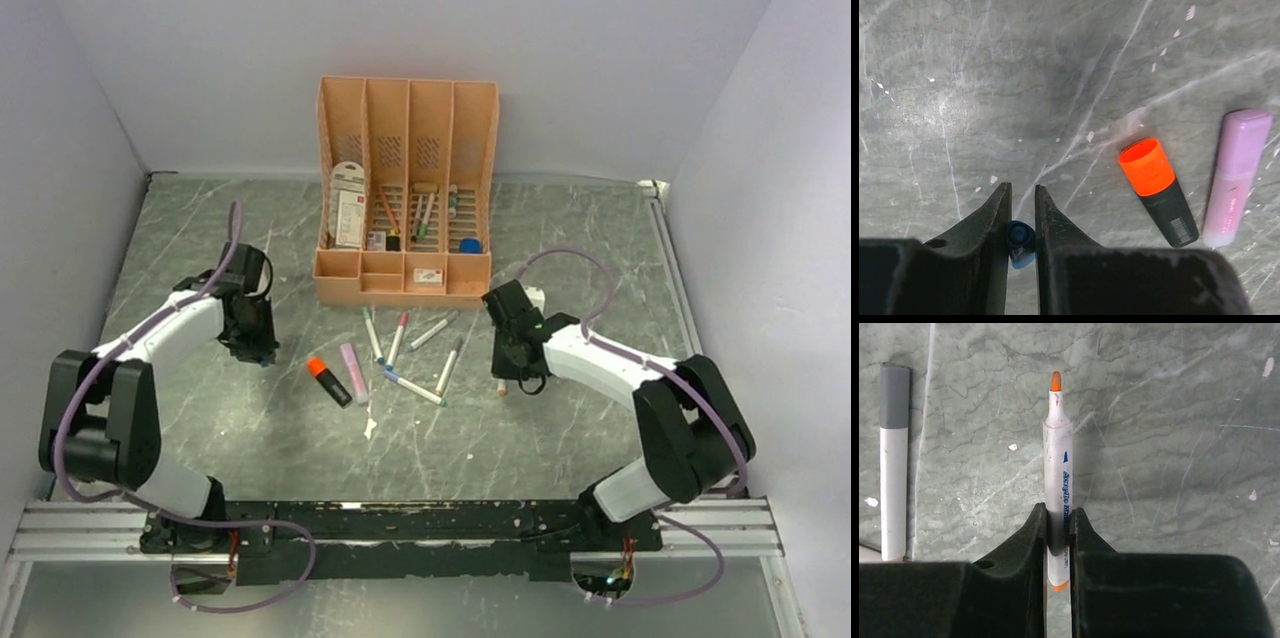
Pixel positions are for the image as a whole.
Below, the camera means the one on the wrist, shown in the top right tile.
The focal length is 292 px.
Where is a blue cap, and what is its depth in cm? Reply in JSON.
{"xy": [1021, 243], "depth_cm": 11.7}
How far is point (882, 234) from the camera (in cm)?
20.5
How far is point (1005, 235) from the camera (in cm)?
10.7
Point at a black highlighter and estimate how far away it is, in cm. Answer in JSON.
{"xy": [1171, 211], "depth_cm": 19.8}
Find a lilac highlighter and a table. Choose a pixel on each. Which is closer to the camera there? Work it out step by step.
Lilac highlighter: pixel (1236, 176), depth ≈ 18.5 cm
Table: pixel (921, 93), depth ≈ 15.5 cm
Compare the depths: 15.5 < 18.5
Closer to the camera: table
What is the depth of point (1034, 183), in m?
0.194
